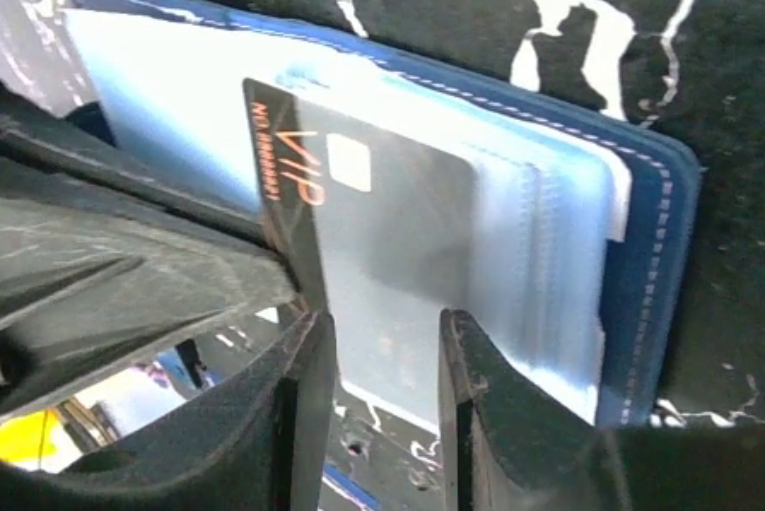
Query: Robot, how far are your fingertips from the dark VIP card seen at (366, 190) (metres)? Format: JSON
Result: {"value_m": 0.027}
